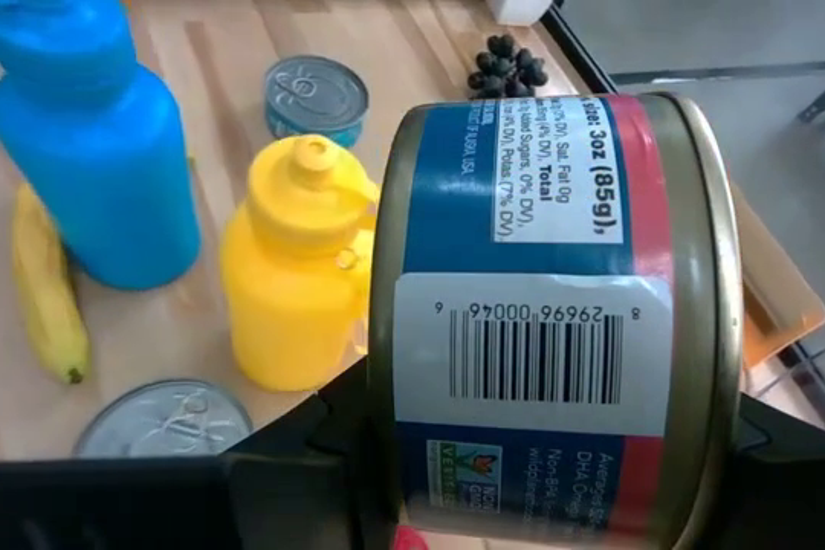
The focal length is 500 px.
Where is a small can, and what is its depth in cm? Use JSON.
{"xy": [315, 90], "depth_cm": 41.3}
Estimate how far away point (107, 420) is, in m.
0.255
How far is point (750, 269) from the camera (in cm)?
50.4
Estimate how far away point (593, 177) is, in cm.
6.3
